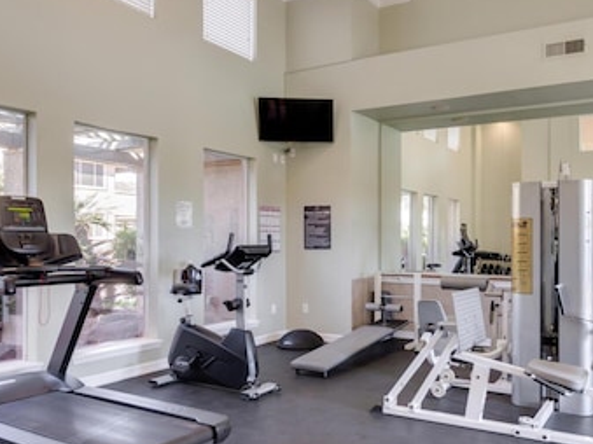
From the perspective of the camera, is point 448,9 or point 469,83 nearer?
point 469,83

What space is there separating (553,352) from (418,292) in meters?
2.88

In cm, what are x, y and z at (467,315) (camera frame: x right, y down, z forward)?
(145, 79, 410)

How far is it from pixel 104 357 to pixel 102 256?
3.24 feet

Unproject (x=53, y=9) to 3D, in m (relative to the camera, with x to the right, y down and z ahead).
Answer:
(-2.11, -1.90, 4.97)

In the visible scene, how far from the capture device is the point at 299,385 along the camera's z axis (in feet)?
16.3

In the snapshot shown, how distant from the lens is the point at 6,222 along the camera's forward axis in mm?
3623

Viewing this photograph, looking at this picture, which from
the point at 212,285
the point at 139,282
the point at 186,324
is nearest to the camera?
the point at 139,282

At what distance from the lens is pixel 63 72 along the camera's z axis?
5.03 meters

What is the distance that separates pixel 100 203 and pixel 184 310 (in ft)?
4.89

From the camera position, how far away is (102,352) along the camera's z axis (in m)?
5.32

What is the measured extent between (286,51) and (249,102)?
1135 millimetres

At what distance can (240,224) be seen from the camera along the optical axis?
6934mm

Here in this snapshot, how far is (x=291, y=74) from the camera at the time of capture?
7.38 metres

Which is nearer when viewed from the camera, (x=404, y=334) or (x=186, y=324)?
(x=186, y=324)

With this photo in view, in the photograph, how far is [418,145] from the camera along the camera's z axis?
11.0 m

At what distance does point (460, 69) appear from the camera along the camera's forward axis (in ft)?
19.3

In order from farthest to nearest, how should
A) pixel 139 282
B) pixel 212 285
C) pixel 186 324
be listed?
pixel 212 285
pixel 186 324
pixel 139 282

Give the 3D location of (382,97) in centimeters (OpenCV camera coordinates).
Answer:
(114, -162, 652)

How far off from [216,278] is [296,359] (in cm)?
154

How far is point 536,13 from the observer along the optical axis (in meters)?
6.24

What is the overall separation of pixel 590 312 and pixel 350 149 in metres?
3.84

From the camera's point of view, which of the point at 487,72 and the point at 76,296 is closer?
the point at 76,296
